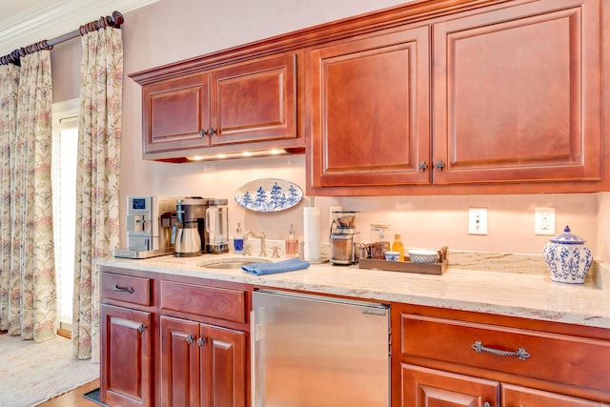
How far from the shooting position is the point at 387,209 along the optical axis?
2068 millimetres

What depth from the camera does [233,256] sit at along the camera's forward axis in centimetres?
238

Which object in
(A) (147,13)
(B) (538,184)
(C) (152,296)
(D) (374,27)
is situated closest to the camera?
(B) (538,184)

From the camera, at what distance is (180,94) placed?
2303 mm

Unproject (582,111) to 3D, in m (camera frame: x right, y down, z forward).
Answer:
(1.01, -0.33, 1.36)

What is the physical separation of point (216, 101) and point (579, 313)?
193 cm

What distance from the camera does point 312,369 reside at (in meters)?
1.55

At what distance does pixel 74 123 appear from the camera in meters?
3.60

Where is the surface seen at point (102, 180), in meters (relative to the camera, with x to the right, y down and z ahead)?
(-1.58, -0.18, 2.92)

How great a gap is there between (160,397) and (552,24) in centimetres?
246

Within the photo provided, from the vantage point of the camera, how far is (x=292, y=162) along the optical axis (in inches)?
93.0

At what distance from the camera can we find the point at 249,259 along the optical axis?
234 cm

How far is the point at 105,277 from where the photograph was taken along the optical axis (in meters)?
2.21

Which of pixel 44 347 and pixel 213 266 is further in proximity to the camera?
pixel 44 347

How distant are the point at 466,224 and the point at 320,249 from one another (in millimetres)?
782

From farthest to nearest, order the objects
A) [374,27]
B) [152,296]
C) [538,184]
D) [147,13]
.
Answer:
[147,13]
[152,296]
[374,27]
[538,184]

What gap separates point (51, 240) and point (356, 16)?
10.9 ft

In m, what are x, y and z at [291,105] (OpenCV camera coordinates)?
(-0.07, -0.51, 1.94)

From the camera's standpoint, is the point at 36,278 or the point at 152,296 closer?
the point at 152,296

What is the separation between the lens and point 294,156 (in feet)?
7.72

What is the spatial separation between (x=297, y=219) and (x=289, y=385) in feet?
3.34

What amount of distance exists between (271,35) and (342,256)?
1.49 m

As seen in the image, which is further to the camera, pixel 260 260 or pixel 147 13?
pixel 147 13
